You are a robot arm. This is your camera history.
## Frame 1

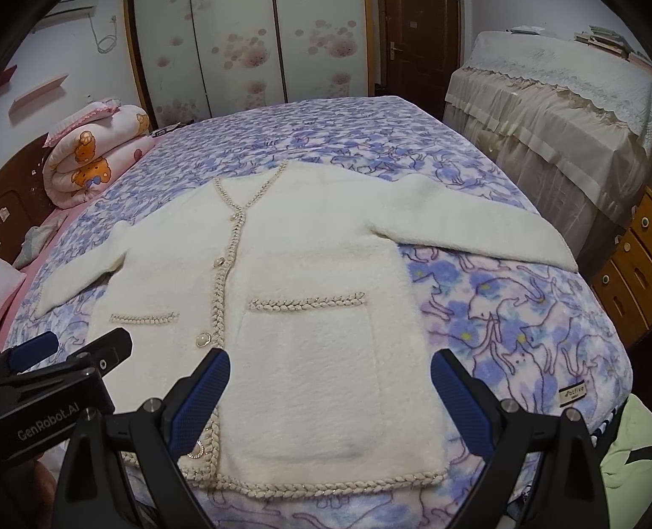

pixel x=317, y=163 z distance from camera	57.3 cm
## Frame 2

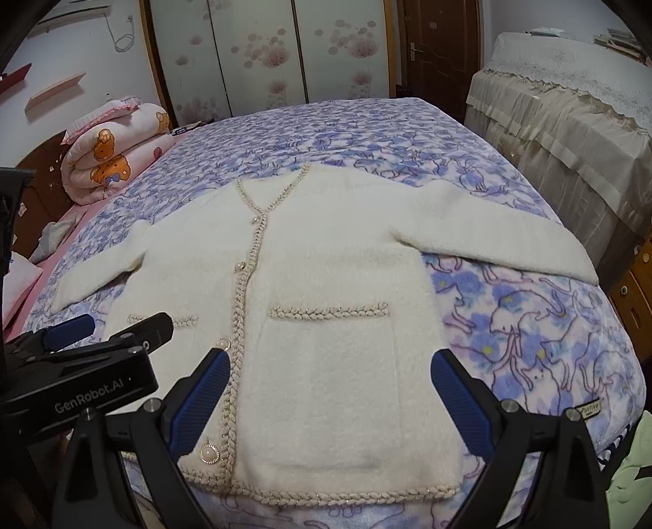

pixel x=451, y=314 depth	29.8 cm
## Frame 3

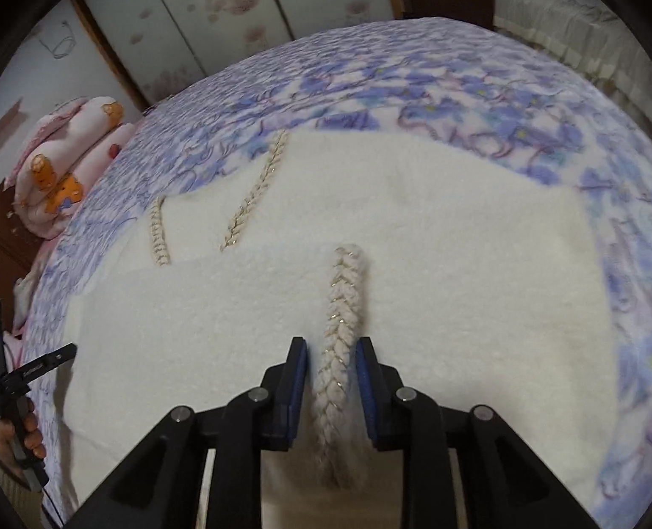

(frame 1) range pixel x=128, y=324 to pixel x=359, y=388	34.6 cm
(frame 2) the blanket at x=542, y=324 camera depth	25.0 cm
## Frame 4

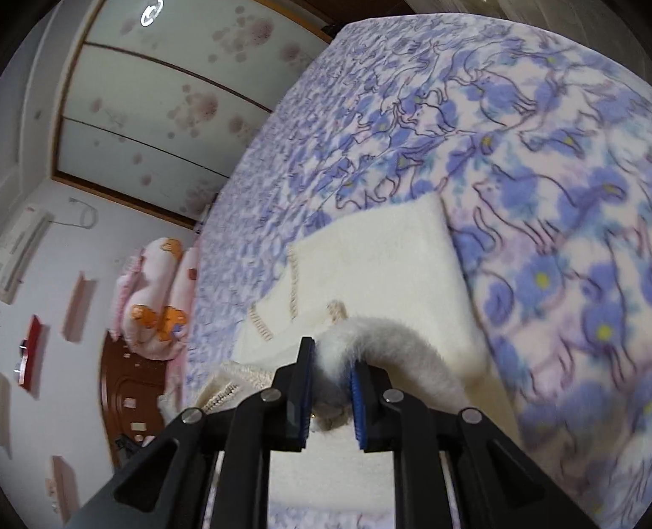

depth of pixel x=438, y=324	20.7 cm
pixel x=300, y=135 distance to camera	69.2 cm
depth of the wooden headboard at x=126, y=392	105.9 cm
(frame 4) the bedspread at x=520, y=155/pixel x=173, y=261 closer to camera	The bedspread at x=520, y=155
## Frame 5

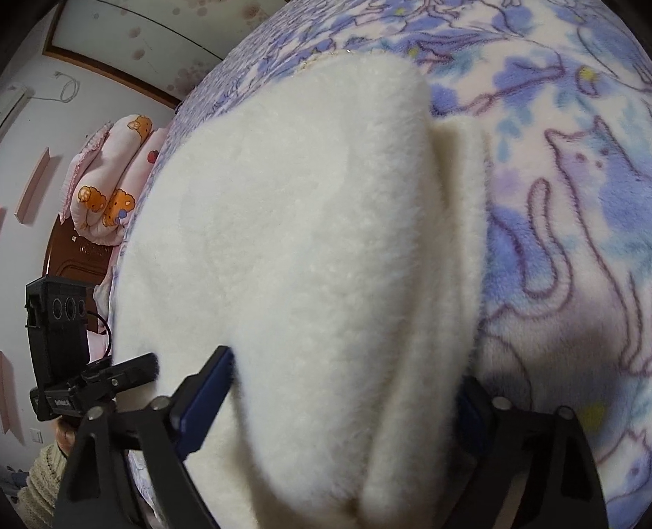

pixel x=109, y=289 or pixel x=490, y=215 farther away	Pixel x=109, y=289
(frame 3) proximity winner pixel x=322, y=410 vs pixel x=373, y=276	Pixel x=322, y=410
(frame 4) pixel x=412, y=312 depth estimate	23.6 cm
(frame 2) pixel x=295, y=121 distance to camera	106.4 cm
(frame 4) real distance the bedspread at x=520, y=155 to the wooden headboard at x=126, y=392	184.2 cm
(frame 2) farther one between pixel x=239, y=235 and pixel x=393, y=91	Pixel x=393, y=91
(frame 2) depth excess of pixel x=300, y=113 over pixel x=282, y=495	101.9 cm
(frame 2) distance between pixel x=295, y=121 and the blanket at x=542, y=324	117.9 cm
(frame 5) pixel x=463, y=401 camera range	6.6 cm
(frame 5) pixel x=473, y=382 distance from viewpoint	7.1 cm
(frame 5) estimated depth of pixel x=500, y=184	8.2 cm
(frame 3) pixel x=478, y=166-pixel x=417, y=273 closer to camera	Pixel x=417, y=273
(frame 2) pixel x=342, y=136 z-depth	79.6 cm
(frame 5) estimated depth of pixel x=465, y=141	9.4 cm
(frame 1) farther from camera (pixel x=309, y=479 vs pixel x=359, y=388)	Pixel x=359, y=388
